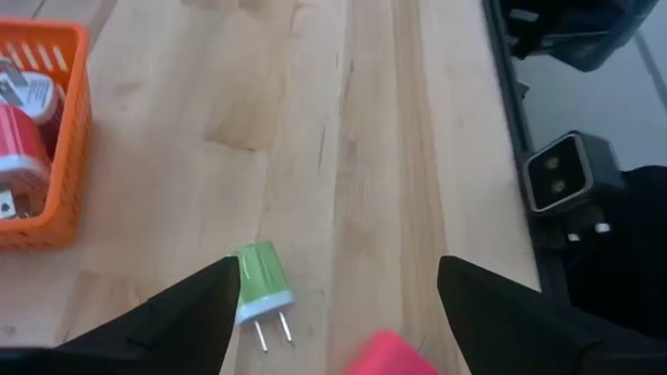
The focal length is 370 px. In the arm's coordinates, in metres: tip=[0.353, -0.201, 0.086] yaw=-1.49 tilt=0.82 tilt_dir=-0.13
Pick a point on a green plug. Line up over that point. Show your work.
Green plug: at (260, 281)
Going straight down, the gripper lands at: (289, 319)
Error right in the picture ~ -0.019 m
Error up in the picture ~ 0.013 m
Picture right, in the arm's axes = (cos(yaw), sin(yaw)) = (cos(-1.49), sin(-1.49)) = (0.081, -0.997)
Picture up, in the arm's axes = (-sin(yaw), cos(yaw)) = (0.997, 0.081)
Move = error right * picture right + error up * picture up = -0.019 * (0.081, -0.997) + 0.013 * (0.997, 0.081) = (0.011, 0.020) m
Goal = tip + move = (0.353, -0.201) + (0.011, 0.020) = (0.364, -0.181) m
Distance to move = sqrt(0.011**2 + 0.020**2) = 0.023 m
Already lined up (within 0.02 m)? 0.023 >= 0.02, so no
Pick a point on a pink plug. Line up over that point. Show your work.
Pink plug: at (387, 369)
Going straight down, the gripper lands at: (289, 319)
Error right in the picture ~ 0.040 m
Error up in the picture ~ -0.025 m
Picture right, in the arm's axes = (cos(yaw), sin(yaw)) = (cos(-1.49), sin(-1.49)) = (0.081, -0.997)
Picture up, in the arm's axes = (-sin(yaw), cos(yaw)) = (0.997, 0.081)
Move = error right * picture right + error up * picture up = 0.040 * (0.081, -0.997) + (-0.025) * (0.997, 0.081) = (-0.022, -0.042) m
Goal = tip + move = (0.353, -0.201) + (-0.022, -0.042) = (0.331, -0.243) m
Distance to move = sqrt((-0.022)**2 + (-0.042)**2) = 0.047 m
Already lined up (within 0.02 m)? 0.047 >= 0.02, so no
